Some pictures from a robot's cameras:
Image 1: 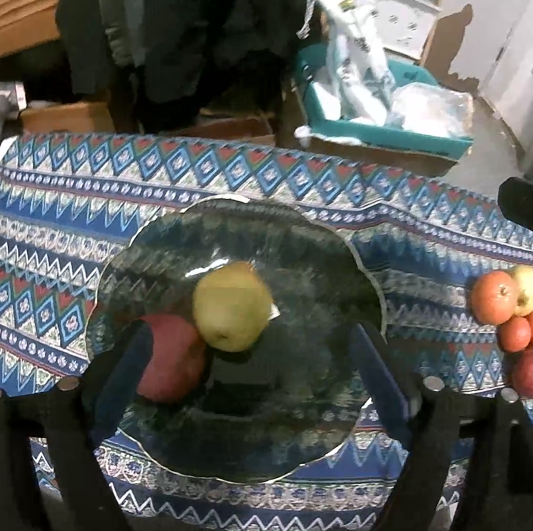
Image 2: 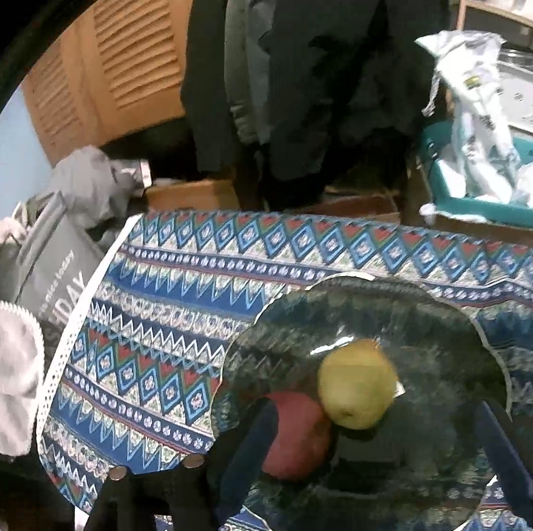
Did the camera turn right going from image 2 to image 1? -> yes
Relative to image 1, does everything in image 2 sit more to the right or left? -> right
